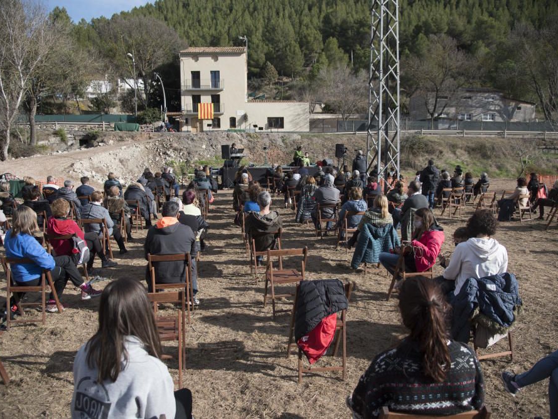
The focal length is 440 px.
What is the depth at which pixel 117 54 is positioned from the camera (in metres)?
49.3

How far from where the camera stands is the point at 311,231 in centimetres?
954

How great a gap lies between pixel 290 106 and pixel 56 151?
19.6 metres

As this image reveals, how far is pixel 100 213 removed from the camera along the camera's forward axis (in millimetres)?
6802

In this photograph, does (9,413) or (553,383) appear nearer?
(553,383)

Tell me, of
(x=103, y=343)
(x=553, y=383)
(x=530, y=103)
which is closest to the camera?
(x=103, y=343)

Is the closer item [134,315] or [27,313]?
[134,315]

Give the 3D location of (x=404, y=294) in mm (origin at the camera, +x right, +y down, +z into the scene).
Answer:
(602, 409, 2119)

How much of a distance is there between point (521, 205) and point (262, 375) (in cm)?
900

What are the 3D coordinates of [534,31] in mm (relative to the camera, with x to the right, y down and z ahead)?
(28917, -20184, 50105)

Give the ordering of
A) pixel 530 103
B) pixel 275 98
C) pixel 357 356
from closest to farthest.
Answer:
pixel 357 356 < pixel 530 103 < pixel 275 98

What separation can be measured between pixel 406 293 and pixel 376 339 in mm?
2678

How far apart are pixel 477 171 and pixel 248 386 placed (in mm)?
29409

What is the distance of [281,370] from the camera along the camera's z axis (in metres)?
3.95

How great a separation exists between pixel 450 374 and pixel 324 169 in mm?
12739

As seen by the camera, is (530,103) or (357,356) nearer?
(357,356)

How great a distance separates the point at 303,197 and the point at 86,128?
29793mm

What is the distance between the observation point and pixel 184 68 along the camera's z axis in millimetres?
41030

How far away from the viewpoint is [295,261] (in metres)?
7.38

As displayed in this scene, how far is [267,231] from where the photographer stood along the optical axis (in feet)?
20.3

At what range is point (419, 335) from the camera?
2.05m

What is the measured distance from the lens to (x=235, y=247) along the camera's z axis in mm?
8388

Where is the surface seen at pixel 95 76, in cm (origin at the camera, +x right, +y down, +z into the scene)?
(-1917, -1381, 4596)
